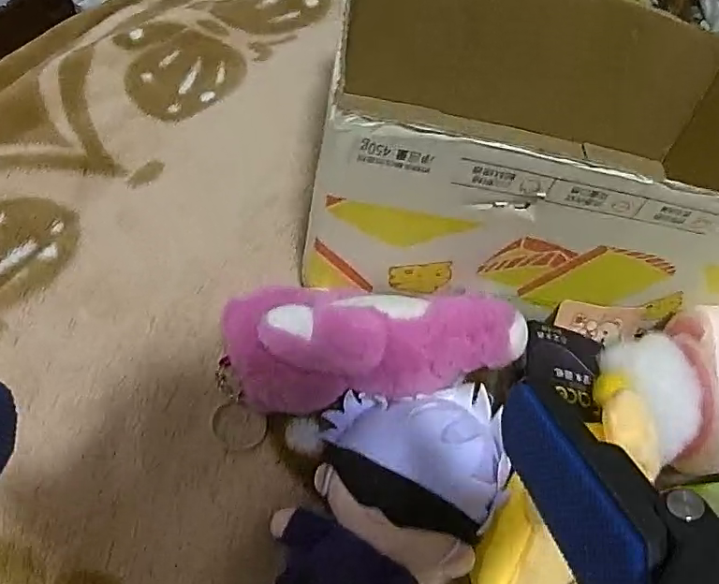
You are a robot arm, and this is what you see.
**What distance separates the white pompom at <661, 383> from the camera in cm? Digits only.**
22.3

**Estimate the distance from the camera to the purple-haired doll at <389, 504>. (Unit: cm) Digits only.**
19.2

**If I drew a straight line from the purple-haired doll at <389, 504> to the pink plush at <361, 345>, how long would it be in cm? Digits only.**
5.8

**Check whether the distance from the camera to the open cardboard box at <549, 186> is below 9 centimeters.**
no

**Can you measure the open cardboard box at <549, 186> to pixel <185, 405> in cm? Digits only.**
17.0

